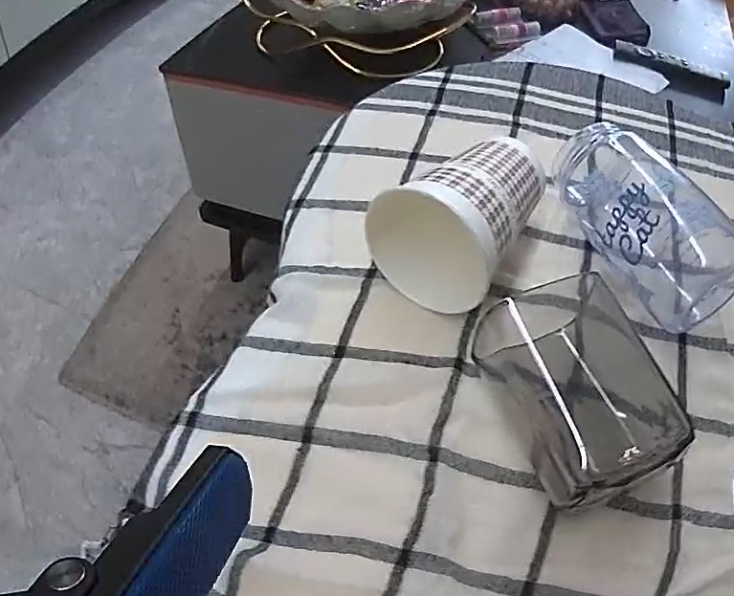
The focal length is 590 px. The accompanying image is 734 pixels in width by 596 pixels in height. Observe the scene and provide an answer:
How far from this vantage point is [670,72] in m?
0.623

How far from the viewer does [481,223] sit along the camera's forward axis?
269 millimetres

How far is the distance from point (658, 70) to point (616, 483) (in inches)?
23.88

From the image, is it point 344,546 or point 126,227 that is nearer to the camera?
point 344,546

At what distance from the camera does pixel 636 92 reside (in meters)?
0.440

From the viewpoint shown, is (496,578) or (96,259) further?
(96,259)

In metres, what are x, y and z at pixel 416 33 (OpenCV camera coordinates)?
(0.042, -0.273, 0.564)

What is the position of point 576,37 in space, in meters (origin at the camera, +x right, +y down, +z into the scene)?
(0.251, -0.329, 0.651)

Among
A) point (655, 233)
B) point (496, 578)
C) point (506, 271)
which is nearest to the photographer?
point (496, 578)

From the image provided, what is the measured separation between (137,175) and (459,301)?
1.038 meters

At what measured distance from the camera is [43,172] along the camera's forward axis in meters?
1.178

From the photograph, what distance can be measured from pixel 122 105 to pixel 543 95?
119.8cm

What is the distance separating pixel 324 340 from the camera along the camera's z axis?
30.6cm

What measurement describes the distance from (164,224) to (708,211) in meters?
0.979

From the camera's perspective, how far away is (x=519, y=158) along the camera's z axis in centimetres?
31.1

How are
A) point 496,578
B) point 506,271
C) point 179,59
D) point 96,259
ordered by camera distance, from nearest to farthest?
1. point 496,578
2. point 506,271
3. point 179,59
4. point 96,259

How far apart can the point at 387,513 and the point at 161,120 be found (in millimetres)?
1234

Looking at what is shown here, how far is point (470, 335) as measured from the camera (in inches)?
11.90

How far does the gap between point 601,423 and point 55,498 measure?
81.9cm

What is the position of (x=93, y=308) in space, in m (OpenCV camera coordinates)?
(-0.483, 0.020, 0.951)

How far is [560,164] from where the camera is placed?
324 mm

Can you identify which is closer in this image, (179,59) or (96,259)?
(179,59)

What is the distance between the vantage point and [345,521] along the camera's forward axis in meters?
0.249
